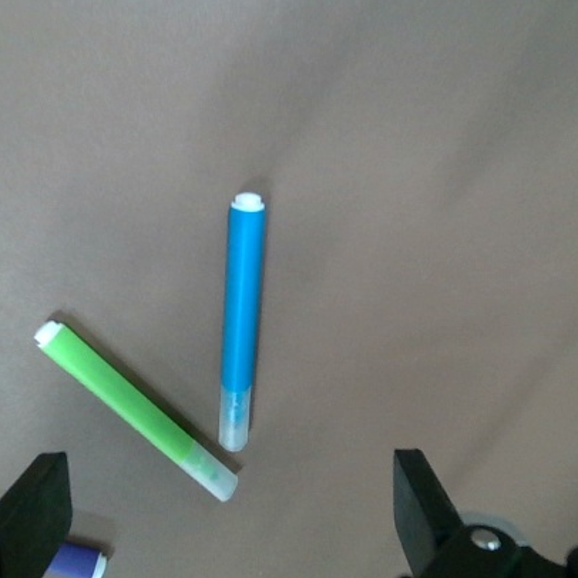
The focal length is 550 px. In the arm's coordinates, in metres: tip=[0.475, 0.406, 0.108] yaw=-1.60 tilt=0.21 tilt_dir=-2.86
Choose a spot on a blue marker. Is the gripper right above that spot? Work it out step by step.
Blue marker: pixel (239, 322)
Spot straight below the gripper: (228, 316)
Error right in the image ~ 0.006 m
Error up in the image ~ -0.004 m
Image right, in the arm's axes = (cos(yaw), sin(yaw)) = (cos(-1.60), sin(-1.60)) = (-0.029, -1.000)
Image up, in the arm's axes = (-sin(yaw), cos(yaw)) = (1.000, -0.029)
Move = error right * image right + error up * image up = 0.006 * (-0.029, -1.000) + (-0.004) * (1.000, -0.029) = (-0.004, -0.006) m
New position = tip + move = (0.475, 0.406) + (-0.004, -0.006) = (0.471, 0.400) m
Distance to move = sqrt((-0.004)**2 + (-0.006)**2) = 0.007 m
Lined up (within 0.02 m)? 0.007 < 0.02, so yes
